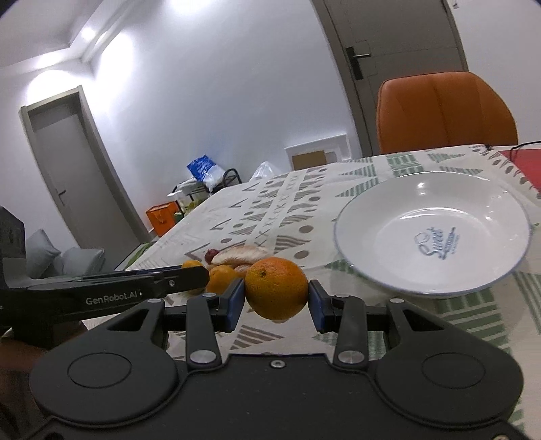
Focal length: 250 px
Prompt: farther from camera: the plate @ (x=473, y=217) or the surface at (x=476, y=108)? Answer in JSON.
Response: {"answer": "surface at (x=476, y=108)"}

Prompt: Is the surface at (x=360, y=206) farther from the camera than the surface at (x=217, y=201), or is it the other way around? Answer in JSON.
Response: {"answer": "surface at (x=217, y=201)"}

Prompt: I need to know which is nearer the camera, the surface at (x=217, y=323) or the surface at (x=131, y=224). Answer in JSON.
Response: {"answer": "surface at (x=217, y=323)"}

